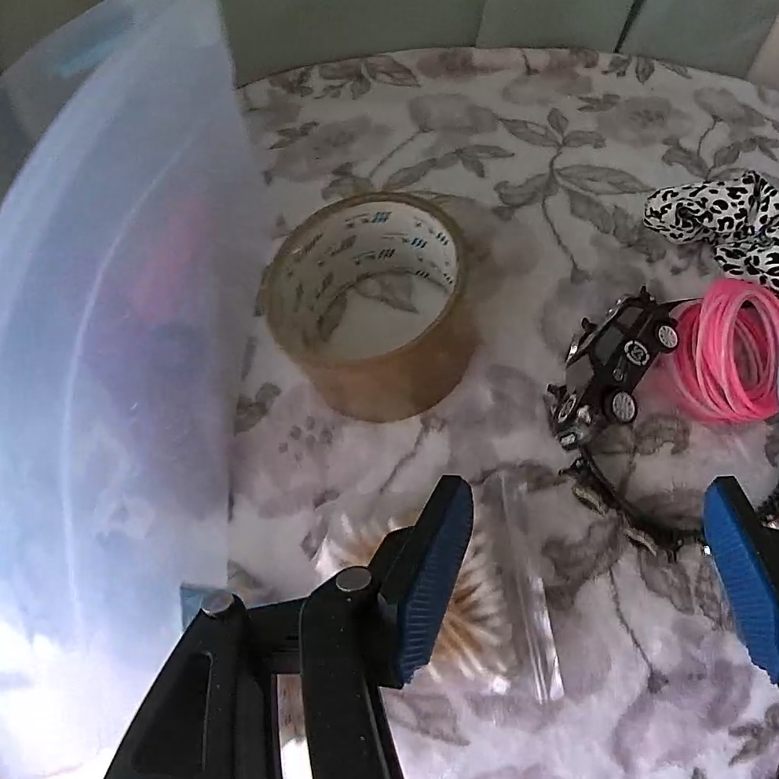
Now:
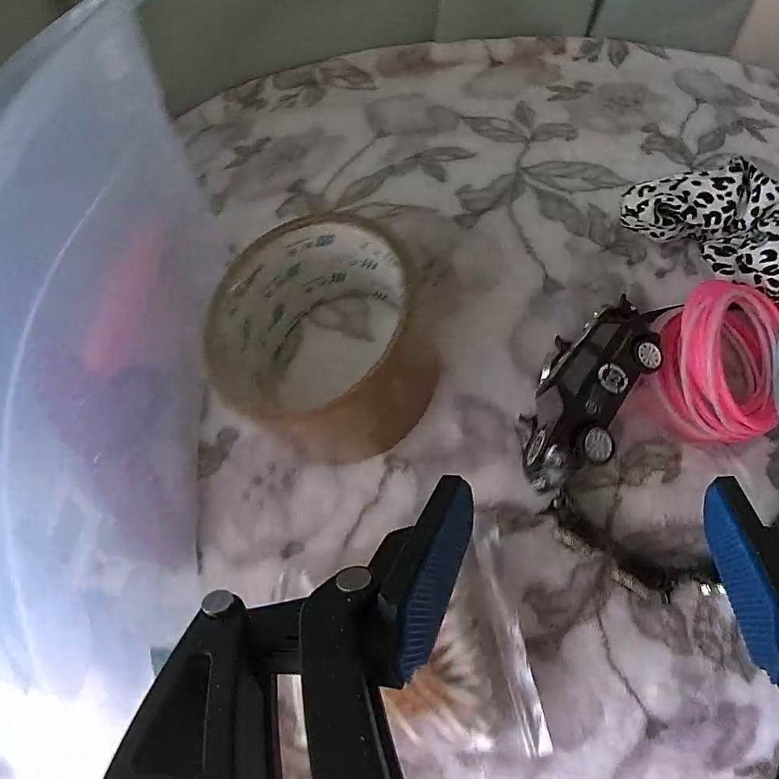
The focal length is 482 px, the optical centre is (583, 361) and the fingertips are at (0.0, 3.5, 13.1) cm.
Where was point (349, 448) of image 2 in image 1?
[388, 408]
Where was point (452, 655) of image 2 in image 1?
[479, 594]
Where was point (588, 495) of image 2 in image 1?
[606, 459]
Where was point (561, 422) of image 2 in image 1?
[592, 385]
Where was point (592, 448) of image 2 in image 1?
[618, 409]
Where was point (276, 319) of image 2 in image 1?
[324, 287]
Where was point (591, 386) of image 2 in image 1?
[618, 358]
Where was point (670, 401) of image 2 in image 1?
[683, 382]
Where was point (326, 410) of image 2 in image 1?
[368, 372]
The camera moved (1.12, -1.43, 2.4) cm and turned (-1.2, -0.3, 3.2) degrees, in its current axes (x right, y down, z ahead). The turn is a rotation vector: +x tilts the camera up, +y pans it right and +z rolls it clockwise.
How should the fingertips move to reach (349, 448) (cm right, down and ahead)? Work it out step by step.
In image 1: (388, 408)
Lens distortion: too large to triangulate
Estimated depth ≈ 16.3 cm
Right of the camera ≈ -8.8 cm
Down from the camera ≈ 3.3 cm
Offset = (right, down, depth) − fingertips = (-8.8, 3.3, 16.3) − (0.0, 3.5, 13.1) = (-8.8, -0.2, 3.2) cm
Between the fingers? no
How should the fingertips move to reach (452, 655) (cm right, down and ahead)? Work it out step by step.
In image 1: (479, 594)
Lens distortion: too large to triangulate
Estimated depth ≈ 13.3 cm
Right of the camera ≈ -4.3 cm
Down from the camera ≈ 9.7 cm
Offset = (right, down, depth) − fingertips = (-4.3, 9.7, 13.3) − (0.0, 3.5, 13.1) = (-4.3, 6.2, 0.2) cm
Between the fingers? no
